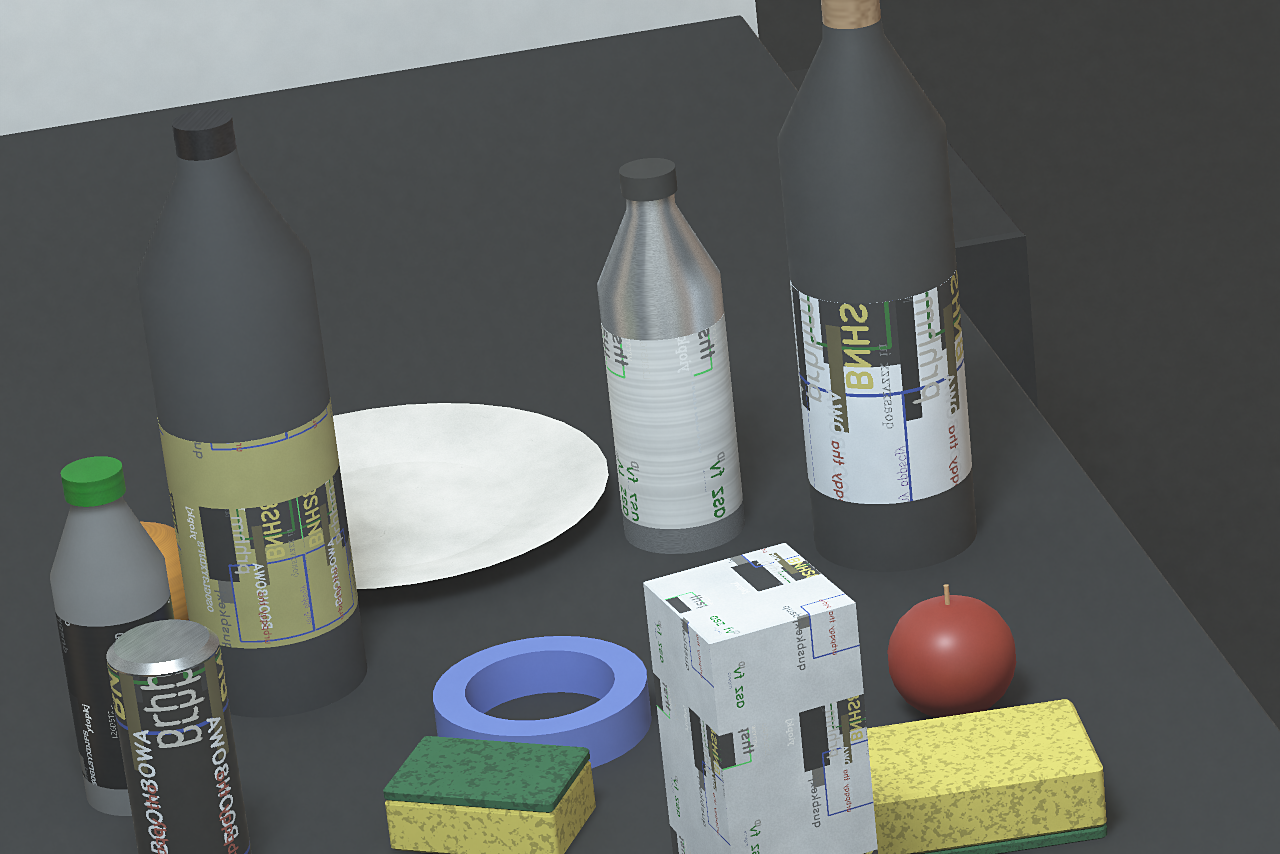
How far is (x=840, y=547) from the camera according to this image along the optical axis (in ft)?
8.051

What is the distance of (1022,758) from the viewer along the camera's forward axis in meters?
2.163

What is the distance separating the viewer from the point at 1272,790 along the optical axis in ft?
7.183

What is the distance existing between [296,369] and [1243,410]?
2672 millimetres

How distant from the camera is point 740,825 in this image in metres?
1.980

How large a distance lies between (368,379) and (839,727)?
2.716 feet

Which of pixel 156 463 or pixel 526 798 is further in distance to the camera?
pixel 156 463

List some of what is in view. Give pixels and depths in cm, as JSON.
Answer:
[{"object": "bottle", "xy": [668, 374], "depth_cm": 245.0}]

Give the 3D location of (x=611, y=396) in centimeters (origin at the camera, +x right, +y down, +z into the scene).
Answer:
(-1.5, -1.6, 248.0)

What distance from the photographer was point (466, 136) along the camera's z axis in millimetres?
3127

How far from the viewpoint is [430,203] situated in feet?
9.898

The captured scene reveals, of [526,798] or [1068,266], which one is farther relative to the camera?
[1068,266]

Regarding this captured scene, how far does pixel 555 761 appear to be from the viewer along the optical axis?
7.269 feet

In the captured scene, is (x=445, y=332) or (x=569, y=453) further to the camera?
(x=445, y=332)

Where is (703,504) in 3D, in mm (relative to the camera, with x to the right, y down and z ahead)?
(34, 42, 2483)

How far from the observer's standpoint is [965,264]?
4144mm

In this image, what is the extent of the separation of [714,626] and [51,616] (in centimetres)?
64.7

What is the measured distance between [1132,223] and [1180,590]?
96.7 cm
